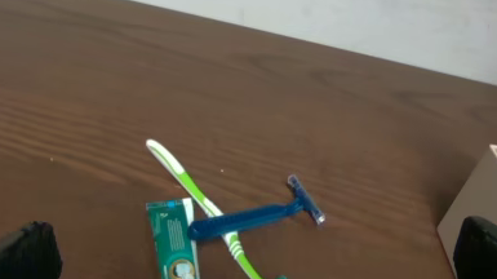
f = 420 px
Is the fingertip distance to the blue razor shorter than 0.4 m?
A) Yes
B) No
Answer:
A)
In image terms, is the green toothpaste box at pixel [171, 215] left of the end effector?
A) No
B) Yes
Answer:
B)
What distance along the pointing axis separates the jaws from the green toothpaste box?
A) 0.153 m
B) 0.070 m
Answer:
A)
